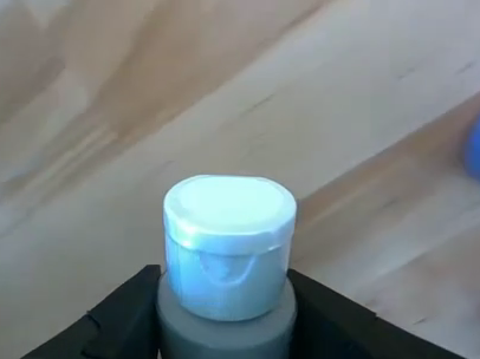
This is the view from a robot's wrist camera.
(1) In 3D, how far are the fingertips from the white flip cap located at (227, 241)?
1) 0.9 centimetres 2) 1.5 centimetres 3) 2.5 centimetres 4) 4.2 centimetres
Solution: 4
